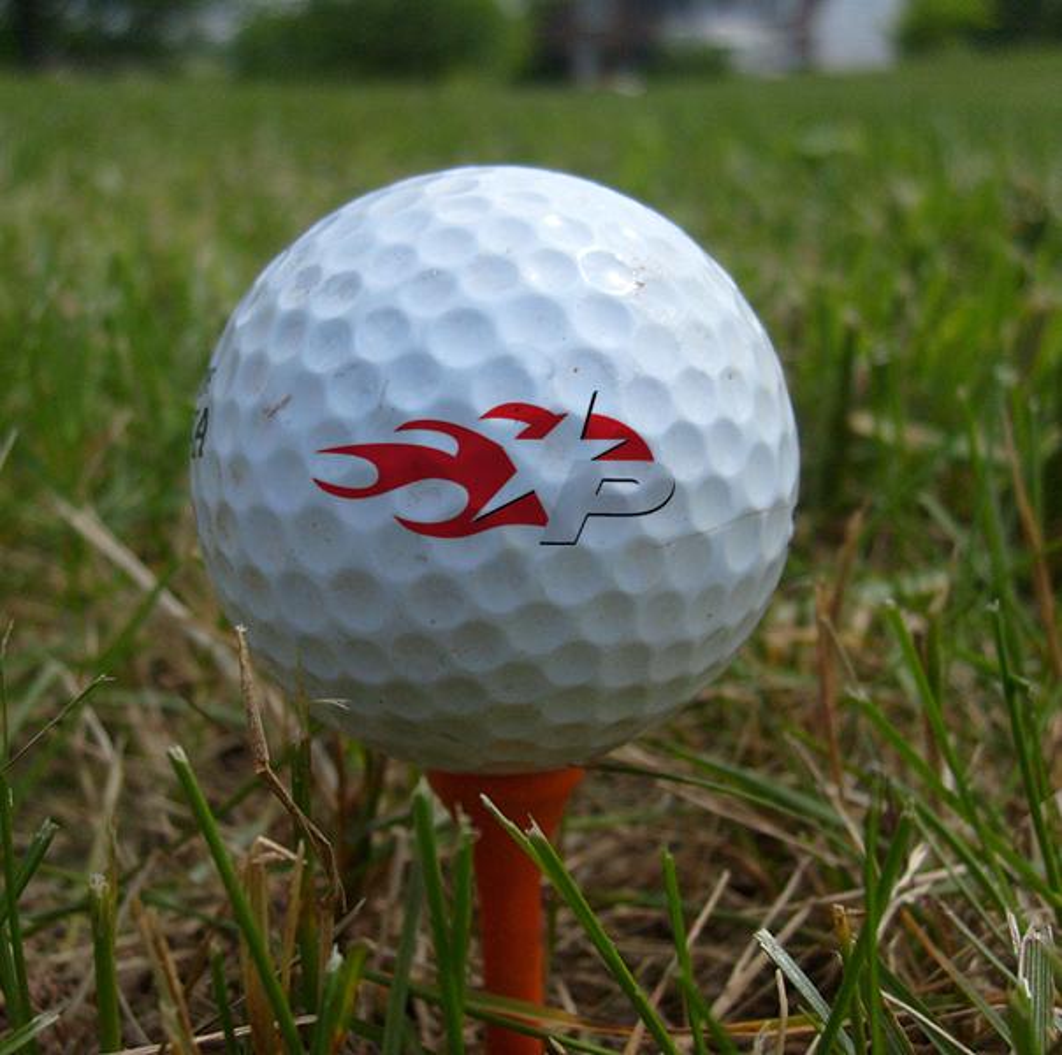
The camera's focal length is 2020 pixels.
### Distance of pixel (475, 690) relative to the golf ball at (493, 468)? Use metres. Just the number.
0.016

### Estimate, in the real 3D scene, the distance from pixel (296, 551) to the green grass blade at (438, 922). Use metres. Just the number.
0.032

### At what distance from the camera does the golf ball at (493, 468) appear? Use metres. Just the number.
0.139

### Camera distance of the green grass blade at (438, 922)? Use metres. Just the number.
0.126

